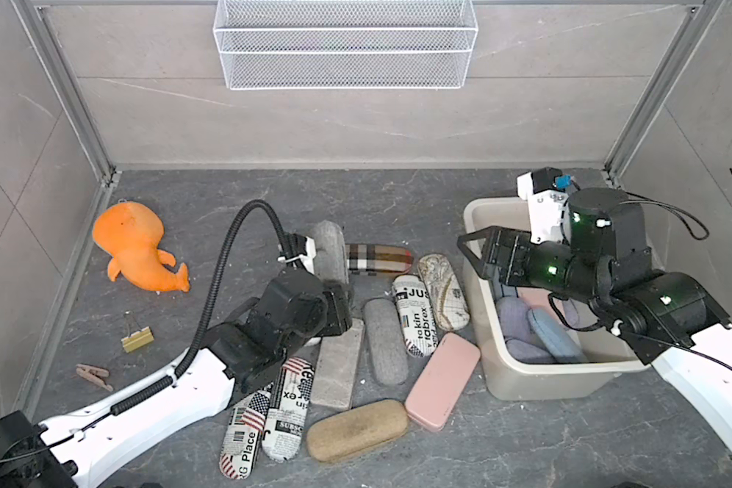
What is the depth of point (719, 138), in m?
0.959
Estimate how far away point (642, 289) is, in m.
0.508
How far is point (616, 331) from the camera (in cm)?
50.3
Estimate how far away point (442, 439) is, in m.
0.851
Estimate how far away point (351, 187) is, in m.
1.198
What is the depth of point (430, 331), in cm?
93.7
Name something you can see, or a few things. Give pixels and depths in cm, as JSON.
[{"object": "map print glasses case", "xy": [450, 304], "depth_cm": 97.0}, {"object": "pink flat case", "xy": [447, 370], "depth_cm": 90.2}, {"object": "grey fabric case", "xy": [389, 356], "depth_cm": 90.4}, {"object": "newspaper print case", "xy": [421, 334], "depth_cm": 93.3}, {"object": "tan fabric case front", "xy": [327, 436], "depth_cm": 82.5}]
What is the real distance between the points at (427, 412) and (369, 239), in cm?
37.3
